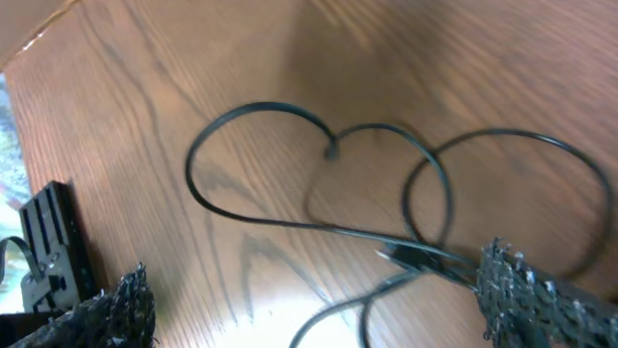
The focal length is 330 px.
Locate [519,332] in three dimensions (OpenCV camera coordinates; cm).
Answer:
(4.5, 3.4, 7.0)

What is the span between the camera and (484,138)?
10.77 inches

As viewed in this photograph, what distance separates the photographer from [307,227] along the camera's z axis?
0.295m

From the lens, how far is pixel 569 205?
0.239 meters

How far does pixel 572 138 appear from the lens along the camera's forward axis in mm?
253

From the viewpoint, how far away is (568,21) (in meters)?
0.284

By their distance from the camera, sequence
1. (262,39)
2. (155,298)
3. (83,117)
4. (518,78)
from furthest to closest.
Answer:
(83,117) > (262,39) > (155,298) > (518,78)

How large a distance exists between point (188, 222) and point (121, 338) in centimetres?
26.8

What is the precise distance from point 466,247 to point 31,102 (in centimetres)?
65.0

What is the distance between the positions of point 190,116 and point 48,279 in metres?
0.229

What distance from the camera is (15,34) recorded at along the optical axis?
572mm

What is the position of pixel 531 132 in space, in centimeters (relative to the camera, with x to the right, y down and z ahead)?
(17.8, -3.3, 26.2)

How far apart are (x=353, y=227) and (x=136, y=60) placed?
39.5cm

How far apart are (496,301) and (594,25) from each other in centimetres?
31.6

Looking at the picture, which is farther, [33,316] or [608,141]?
[33,316]

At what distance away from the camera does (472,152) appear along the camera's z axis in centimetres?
27.3

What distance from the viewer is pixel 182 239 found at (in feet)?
1.097

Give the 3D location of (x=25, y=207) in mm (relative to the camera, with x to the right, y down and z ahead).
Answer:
(-358, 42, 402)

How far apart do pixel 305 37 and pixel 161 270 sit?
296mm

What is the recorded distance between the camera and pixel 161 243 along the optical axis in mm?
341

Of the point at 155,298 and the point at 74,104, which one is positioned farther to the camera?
the point at 74,104

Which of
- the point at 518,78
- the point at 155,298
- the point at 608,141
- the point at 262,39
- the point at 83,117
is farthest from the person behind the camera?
the point at 83,117

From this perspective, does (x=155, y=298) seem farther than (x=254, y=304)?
Yes
